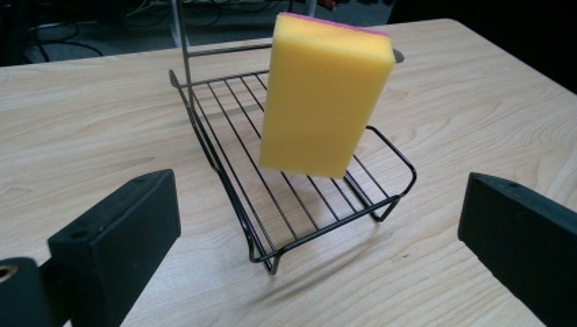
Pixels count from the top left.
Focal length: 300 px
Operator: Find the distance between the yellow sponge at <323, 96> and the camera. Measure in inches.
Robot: Looks like 7 in.
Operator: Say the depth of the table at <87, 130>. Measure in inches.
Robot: It's roughly 11 in from the lens.
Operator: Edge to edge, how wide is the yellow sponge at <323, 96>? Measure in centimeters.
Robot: Best guess: 7 cm.
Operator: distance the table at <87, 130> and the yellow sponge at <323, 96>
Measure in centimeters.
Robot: 23 cm or so.
